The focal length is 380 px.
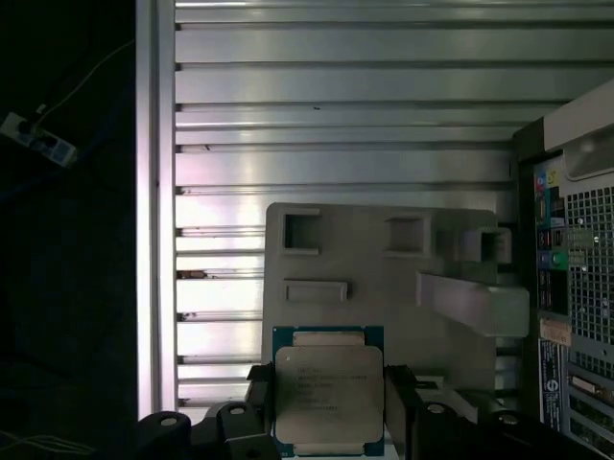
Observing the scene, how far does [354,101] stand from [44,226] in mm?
1178

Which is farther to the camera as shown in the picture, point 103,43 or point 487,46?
point 103,43

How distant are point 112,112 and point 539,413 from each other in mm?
1296

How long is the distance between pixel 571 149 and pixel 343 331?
10.40 inches

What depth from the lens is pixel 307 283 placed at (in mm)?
338

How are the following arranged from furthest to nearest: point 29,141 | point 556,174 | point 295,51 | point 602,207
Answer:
point 29,141
point 295,51
point 556,174
point 602,207

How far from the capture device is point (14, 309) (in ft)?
3.792

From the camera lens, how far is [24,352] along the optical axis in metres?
1.157

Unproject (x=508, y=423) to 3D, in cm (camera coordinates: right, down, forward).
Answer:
(5.4, 5.0, 10.0)

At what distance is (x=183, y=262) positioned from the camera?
356mm

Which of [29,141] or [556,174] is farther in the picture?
[29,141]

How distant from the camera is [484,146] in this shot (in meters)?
0.364

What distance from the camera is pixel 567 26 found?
0.369 m

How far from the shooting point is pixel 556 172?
0.316 metres

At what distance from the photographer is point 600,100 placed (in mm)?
251

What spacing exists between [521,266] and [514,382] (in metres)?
0.112

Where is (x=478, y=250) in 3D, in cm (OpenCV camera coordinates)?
(14.3, 1.3, 31.6)

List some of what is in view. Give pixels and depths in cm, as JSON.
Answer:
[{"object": "slatted table", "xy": [337, 96], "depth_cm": 36.3}, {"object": "grey fixture", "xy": [383, 277], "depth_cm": 35.2}, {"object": "computer case", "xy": [576, 287], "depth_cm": 29.5}]
